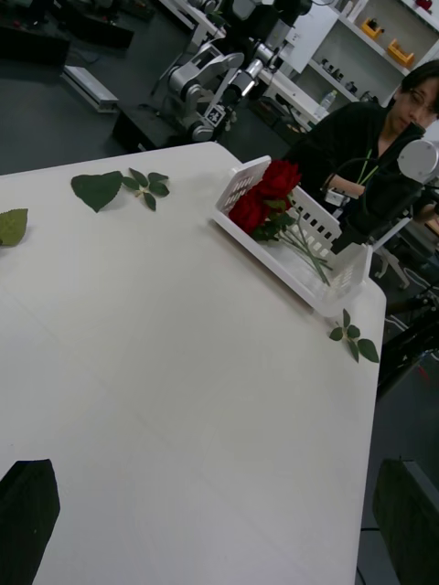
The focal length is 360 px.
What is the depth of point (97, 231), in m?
0.57
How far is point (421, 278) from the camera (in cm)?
413.0
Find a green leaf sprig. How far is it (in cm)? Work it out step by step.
Pixel: (155, 184)
Edges: (131, 168), (163, 196)
Size in the image = sqrt((163 - 131)**2 + (196 - 168)**2) = 43 px
Actual size ~ 8.7 cm
Distance = focal length * actual size / size in the image = 360 * 8.7 / 43 = 72.8 cm
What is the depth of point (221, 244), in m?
0.75
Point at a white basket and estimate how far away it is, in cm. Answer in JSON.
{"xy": [317, 228], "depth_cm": 93.4}
